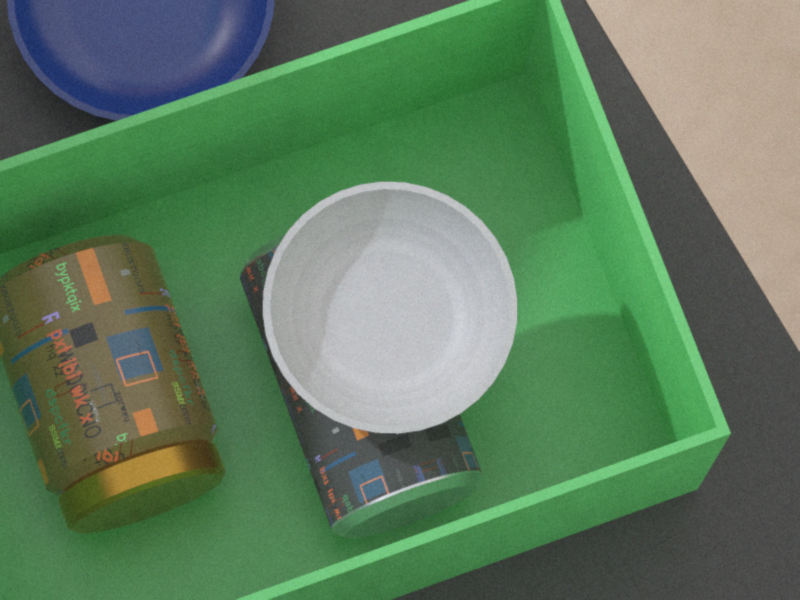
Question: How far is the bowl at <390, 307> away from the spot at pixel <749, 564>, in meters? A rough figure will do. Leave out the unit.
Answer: 0.2

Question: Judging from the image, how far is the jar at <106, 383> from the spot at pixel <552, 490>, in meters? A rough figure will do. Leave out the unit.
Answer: 0.2

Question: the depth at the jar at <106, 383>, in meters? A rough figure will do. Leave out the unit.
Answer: 1.4

